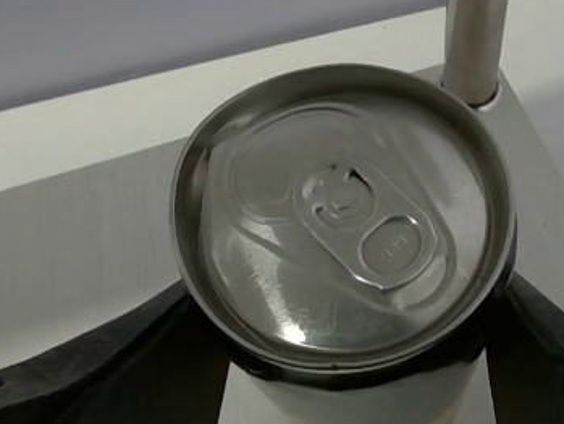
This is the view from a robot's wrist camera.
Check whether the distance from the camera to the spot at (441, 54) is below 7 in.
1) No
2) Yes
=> 1) No
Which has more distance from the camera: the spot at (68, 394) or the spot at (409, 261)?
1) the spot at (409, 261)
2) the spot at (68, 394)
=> 1) the spot at (409, 261)
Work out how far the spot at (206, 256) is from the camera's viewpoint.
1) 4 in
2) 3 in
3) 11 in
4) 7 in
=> 1) 4 in
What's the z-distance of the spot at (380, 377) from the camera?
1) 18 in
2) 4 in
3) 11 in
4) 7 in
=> 2) 4 in
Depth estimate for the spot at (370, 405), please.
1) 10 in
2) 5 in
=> 2) 5 in
